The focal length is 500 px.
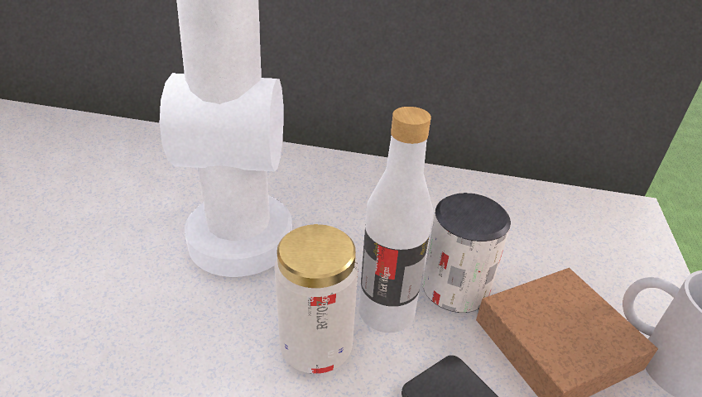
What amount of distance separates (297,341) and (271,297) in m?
0.111

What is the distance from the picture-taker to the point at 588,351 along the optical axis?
461 millimetres

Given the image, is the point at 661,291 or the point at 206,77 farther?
the point at 661,291

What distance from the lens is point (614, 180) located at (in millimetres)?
782

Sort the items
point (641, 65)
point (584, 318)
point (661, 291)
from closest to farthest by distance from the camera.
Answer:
point (584, 318) < point (661, 291) < point (641, 65)

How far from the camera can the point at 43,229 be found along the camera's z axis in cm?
61.3

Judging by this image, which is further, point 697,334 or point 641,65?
point 641,65

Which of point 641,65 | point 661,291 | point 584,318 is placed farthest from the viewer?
point 641,65

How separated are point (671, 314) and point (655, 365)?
0.057 meters

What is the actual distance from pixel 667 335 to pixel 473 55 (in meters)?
0.433

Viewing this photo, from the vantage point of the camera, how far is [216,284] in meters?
0.554

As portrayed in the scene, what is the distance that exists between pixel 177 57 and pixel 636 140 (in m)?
0.720

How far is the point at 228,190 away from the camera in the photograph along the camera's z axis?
518 millimetres

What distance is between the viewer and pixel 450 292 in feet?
1.695

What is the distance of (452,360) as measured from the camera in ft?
1.570

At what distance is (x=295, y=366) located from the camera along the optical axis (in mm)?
465

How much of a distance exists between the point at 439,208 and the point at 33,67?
2.626 feet

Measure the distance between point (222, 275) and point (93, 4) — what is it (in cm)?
53.1

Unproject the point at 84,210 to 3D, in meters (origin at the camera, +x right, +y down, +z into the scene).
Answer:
(-0.343, 0.015, 0.645)

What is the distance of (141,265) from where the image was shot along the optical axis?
1.877 ft

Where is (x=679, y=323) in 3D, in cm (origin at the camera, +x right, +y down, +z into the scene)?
(29.0, 11.1, 44.4)

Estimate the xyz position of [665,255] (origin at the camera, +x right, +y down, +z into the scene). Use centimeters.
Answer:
(39.0, 7.1, 62.2)

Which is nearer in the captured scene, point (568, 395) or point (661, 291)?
point (568, 395)
